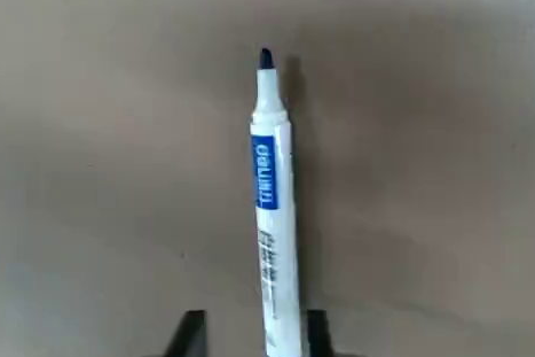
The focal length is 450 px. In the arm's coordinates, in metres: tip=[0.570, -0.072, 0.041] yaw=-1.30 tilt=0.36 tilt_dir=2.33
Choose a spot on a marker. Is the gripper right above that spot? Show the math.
Marker: pixel (274, 204)
Spot straight below the gripper: (277, 296)
Offset right in the image ≈ -0.001 m
Offset up in the image ≈ 0.039 m
Image right, in the arm's axes = (cos(yaw), sin(yaw)) = (cos(-1.30), sin(-1.30)) = (0.267, -0.964)
Image up, in the arm's axes = (-sin(yaw), cos(yaw)) = (0.964, 0.267)
Move = offset right × image right + offset up × image up = -0.001 × (0.267, -0.964) + 0.039 × (0.964, 0.267) = (0.037, 0.011) m
Goal = tip + move = (0.570, -0.072) + (0.037, 0.011) = (0.607, -0.061) m
Length of the move = √(0.037² + 0.011²) = 0.039 m
Lined up (within 0.02 m)? 0.039 ≥ 0.02, so no
